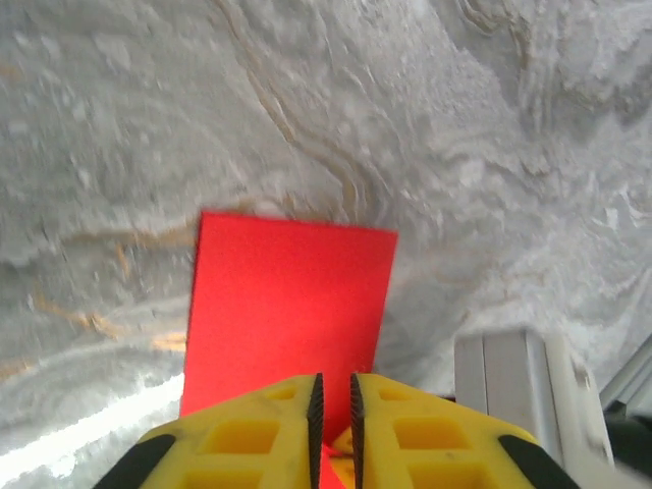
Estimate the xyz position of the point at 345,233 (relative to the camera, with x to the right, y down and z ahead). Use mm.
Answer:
(7, -5, 181)

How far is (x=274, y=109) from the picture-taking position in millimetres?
151

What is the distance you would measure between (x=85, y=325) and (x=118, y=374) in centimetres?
2.1

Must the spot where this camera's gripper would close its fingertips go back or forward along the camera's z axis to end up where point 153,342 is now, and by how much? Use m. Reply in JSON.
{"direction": "forward", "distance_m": 0.045}

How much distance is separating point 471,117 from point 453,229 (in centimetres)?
6.3

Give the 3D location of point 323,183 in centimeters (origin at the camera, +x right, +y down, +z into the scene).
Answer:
(-0.3, -2.6, 17.0)

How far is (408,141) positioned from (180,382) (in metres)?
0.147

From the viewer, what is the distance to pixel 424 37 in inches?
7.54

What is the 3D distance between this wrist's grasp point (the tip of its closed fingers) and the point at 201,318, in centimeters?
7.3

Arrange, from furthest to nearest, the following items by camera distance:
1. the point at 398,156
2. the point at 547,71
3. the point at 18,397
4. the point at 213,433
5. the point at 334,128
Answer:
1. the point at 547,71
2. the point at 398,156
3. the point at 334,128
4. the point at 18,397
5. the point at 213,433

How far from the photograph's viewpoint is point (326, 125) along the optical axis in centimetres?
16.6

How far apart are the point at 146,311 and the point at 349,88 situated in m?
0.119

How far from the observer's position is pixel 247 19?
139 millimetres

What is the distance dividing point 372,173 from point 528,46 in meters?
0.149

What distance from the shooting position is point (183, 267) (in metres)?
0.140

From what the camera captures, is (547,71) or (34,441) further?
(547,71)

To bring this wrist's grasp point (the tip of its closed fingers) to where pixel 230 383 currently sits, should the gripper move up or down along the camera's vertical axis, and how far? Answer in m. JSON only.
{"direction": "down", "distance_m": 0.020}

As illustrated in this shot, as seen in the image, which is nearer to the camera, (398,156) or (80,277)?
(80,277)

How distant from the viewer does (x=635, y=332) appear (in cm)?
48.0

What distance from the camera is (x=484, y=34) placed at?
0.716 feet

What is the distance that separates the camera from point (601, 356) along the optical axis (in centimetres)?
42.2

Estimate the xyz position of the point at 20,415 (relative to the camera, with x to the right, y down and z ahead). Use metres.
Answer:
(-0.092, 0.051, 0.118)

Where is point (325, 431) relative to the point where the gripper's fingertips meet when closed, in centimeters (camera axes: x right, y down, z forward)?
(-0.4, 5.5, 10.0)

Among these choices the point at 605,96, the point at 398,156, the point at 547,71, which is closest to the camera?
the point at 398,156

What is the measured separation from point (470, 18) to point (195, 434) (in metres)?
0.230

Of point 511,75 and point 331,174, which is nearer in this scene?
point 331,174

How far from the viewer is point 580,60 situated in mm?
289
